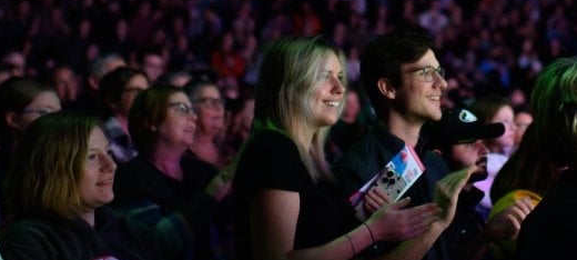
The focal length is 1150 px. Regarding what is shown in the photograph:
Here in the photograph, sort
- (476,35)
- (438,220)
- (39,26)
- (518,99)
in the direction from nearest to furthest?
(438,220)
(518,99)
(39,26)
(476,35)

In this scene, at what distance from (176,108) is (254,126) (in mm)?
1225

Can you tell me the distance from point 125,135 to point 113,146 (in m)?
0.15

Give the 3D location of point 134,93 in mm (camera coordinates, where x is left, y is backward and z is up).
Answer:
(573, -4437, 136)

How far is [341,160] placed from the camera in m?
2.89

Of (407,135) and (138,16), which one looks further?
(138,16)

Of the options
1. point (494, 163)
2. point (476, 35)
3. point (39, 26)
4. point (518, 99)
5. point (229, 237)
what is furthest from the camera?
point (476, 35)

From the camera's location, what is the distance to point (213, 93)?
14.8 feet

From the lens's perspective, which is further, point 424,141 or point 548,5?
point 548,5

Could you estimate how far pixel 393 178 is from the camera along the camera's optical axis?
2.62 metres

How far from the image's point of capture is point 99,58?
18.3ft

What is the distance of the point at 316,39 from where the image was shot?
2.71 metres

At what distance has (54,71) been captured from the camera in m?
6.25

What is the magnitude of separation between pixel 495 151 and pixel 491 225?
6.57 feet

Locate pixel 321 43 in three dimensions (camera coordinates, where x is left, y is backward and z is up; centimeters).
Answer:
(-8, -270, 20)

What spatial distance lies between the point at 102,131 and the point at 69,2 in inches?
324

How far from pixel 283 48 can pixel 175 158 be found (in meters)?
1.36

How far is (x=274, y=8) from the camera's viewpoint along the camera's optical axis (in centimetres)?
1225

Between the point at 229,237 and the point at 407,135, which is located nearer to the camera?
the point at 407,135

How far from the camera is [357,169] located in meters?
2.83

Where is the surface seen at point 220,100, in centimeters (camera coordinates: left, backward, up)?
(26, -458, 12)

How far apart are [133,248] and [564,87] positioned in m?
1.17

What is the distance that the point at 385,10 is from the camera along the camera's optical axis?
12.9 meters
